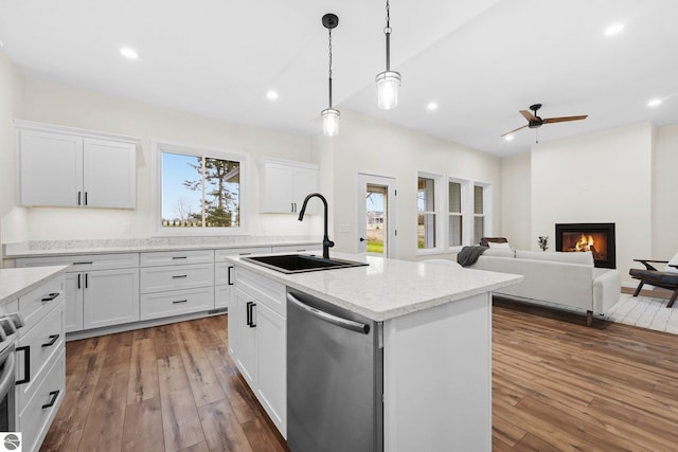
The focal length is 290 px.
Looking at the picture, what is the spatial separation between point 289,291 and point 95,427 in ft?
4.87

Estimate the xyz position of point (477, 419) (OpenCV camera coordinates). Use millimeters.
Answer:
(598, 838, 1244)

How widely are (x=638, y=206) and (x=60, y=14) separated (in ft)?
27.0

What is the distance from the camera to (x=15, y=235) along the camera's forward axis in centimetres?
284

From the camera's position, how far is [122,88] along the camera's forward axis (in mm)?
3381

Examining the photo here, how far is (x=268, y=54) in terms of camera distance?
2791 millimetres

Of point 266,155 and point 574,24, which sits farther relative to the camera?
point 266,155

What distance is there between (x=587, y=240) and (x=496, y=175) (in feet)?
8.29

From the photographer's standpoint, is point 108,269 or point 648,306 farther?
point 648,306

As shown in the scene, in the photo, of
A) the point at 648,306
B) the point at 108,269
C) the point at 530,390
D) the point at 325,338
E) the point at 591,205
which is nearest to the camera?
the point at 325,338

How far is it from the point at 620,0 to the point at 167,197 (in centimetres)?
514

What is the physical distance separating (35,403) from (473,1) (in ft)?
11.5

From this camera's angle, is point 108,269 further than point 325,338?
Yes

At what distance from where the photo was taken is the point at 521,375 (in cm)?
220

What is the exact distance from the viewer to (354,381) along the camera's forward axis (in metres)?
1.02

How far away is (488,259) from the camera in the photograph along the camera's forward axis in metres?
3.97

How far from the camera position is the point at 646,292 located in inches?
187

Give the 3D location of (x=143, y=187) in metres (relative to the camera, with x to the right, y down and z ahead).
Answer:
(-2.55, -0.50, 3.76)

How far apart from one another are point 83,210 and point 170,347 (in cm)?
205

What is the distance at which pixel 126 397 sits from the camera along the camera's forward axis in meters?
1.97

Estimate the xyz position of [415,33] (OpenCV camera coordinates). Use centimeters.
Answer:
(65, -163, 243)

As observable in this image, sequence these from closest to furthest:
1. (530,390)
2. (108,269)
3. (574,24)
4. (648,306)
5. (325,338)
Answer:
(325,338)
(530,390)
(574,24)
(108,269)
(648,306)

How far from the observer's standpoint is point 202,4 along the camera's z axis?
7.07 feet
